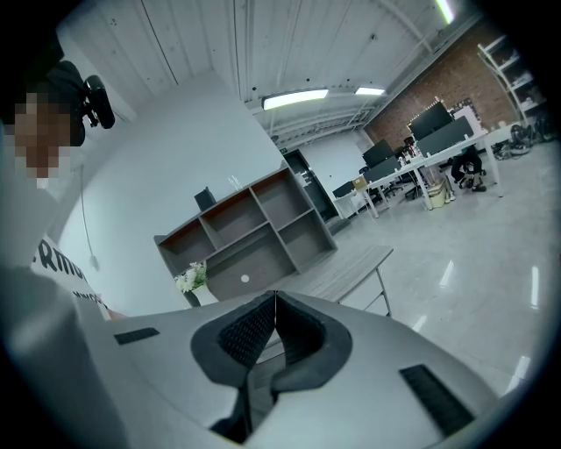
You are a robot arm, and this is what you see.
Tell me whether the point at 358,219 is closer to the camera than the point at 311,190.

Yes.

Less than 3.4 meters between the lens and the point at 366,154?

Yes.

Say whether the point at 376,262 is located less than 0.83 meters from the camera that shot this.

Yes.

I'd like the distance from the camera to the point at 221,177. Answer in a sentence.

The depth is 0.78 meters.

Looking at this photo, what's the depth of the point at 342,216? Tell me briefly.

Somewhere near 3.68 meters.

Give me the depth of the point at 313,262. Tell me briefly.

Close to 0.73 meters.

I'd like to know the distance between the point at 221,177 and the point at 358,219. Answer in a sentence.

That's roughly 3.54 meters.

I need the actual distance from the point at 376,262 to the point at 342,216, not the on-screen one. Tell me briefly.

Approximately 3.64 meters.

